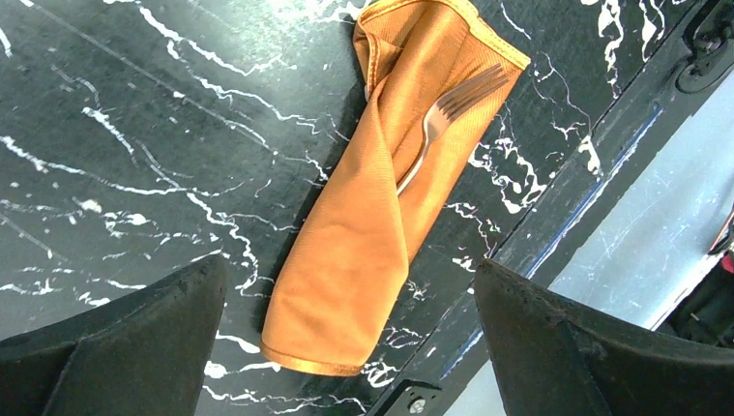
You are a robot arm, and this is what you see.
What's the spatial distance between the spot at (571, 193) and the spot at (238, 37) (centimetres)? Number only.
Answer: 33.7
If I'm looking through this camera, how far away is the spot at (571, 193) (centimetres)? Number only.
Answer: 40.5
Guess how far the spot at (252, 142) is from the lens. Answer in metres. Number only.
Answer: 0.225
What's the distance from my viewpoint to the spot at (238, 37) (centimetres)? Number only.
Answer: 19.7
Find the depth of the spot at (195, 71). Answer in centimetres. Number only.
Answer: 19.5
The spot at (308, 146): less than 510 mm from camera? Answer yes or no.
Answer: Yes
